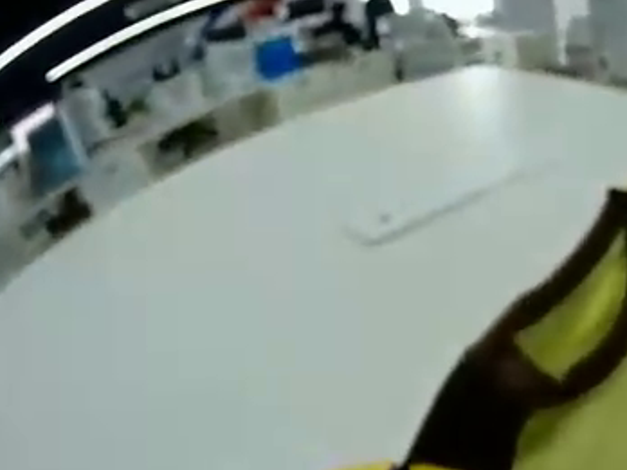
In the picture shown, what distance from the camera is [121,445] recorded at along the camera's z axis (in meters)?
0.21

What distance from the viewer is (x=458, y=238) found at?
295 millimetres

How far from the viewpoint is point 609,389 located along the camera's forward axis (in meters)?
0.14

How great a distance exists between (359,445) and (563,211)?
0.866 feet

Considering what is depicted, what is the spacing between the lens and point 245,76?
2.14 metres

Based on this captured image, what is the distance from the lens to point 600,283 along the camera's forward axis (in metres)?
0.15

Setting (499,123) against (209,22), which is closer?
(499,123)

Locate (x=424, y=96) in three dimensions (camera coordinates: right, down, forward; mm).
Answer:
(218, -301, 756)

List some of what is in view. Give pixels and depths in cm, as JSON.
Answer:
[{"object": "white table", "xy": [164, 404], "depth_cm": 23.6}]

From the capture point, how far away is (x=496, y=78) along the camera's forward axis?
81.3cm

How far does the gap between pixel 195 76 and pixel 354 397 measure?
213.9 centimetres

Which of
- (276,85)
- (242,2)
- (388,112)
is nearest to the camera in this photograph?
(388,112)

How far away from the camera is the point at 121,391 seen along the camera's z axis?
0.858 feet

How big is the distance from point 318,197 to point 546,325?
324 mm

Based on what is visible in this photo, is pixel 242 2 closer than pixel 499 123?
No

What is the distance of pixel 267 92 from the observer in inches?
83.16

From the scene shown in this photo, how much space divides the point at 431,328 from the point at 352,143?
410 millimetres

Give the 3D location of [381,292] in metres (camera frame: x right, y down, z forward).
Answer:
(0.048, 0.041, 0.266)
